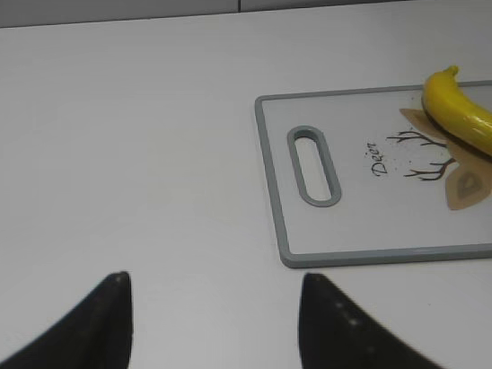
[request] Do you agree or disagree: the gripper isn't to the right of the glossy yellow plastic banana in the wrist camera image.
[reply] agree
[request] If this photo were printed on thin paper and viewed from the printed side, on which side would the glossy yellow plastic banana be: right or left?
[reply] right
[request] If the camera were level and pointing due north, would the grey-rimmed white cutting board at (390, 213) be toward the east or west?
[reply] east
